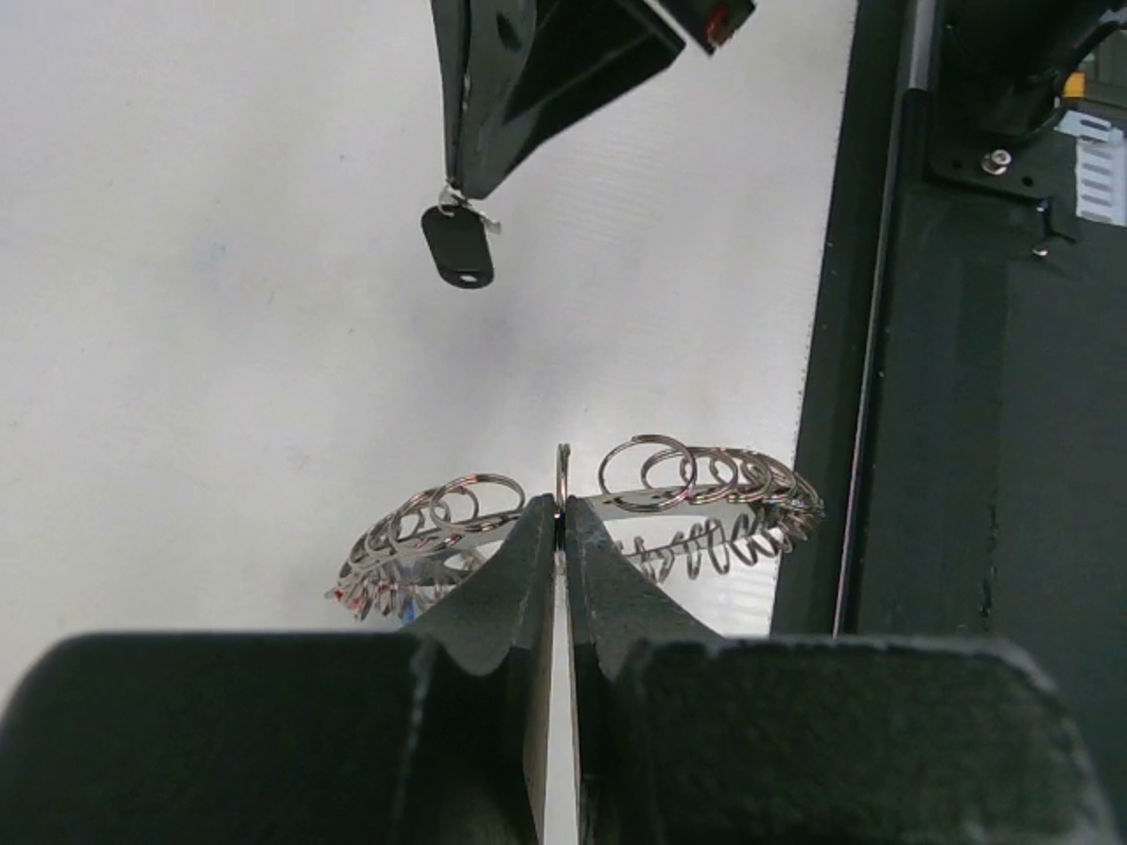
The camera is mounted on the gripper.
Input: From the camera's view, to reach the small key, which way must the black strip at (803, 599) travel horizontally?
Output: left
Input: In image coordinates, must the small key move up or down to reach the black strip?
Output: down
Input: Looking at the gripper camera image, is the small key narrower than 3 centimeters?
Output: yep
